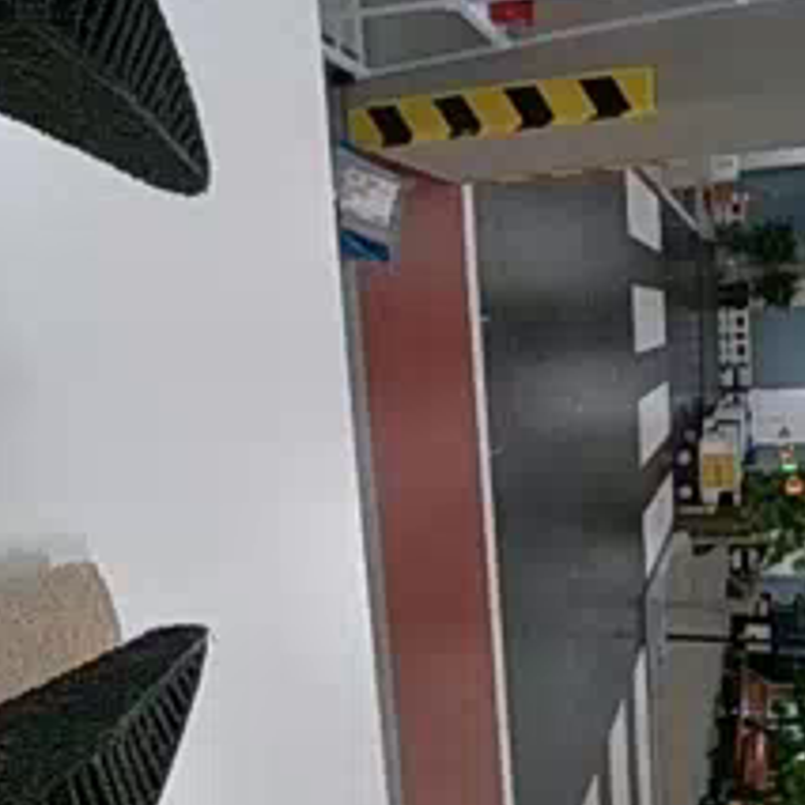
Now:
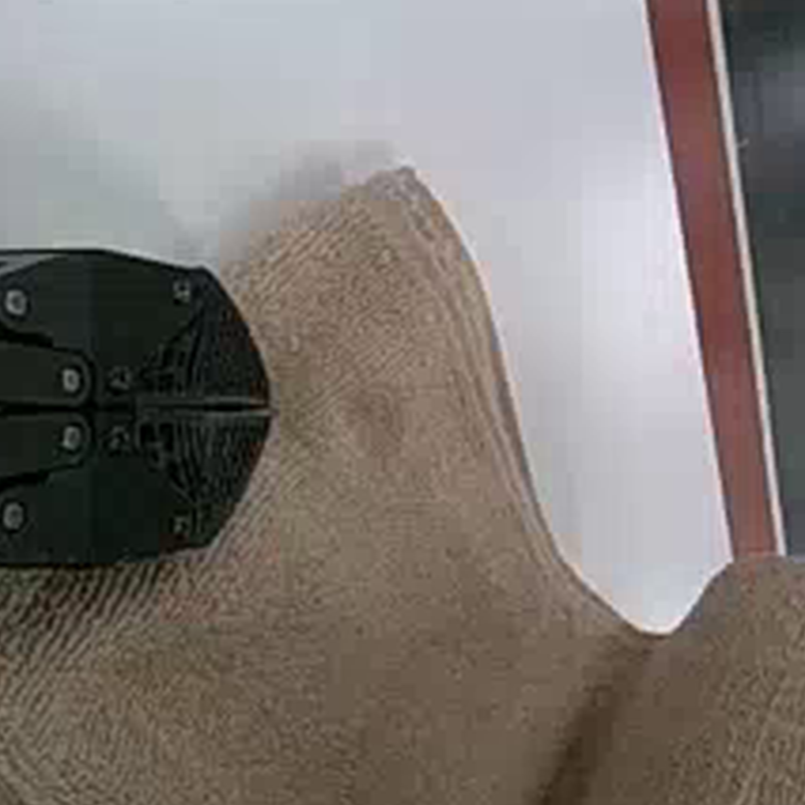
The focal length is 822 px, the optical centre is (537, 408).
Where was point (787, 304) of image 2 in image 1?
[531, 595]
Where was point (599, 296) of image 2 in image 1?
[280, 724]
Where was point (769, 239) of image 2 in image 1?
[516, 534]
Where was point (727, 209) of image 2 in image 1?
[478, 505]
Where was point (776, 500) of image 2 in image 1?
[511, 800]
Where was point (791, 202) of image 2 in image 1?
[539, 500]
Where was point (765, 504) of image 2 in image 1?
out of view
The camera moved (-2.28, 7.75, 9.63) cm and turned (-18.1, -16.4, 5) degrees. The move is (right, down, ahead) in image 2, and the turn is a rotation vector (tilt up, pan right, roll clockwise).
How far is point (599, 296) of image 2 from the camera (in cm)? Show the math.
In image 1: (280, 724)
Lens distortion: small
Corrected for the turn = (280, 724) rotated by (18.1, 16.4, -5) degrees = (548, 451)
Parallax in y = 451 - 296 = 155 px
Pixels from centre = 451 - 408 = 43 px
Depth = (focal length · move down - pixels from centre · move ahead) / parallax = (822 · 7.75 - 43 · 9.63) / 155 = (6370.5 - 414.09) / 155 = 5956.41 / 155 = 38.4 cm
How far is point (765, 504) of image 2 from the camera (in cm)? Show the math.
In image 1: out of view, so can't triangulate
Estimated depth ≈ 338.4 cm
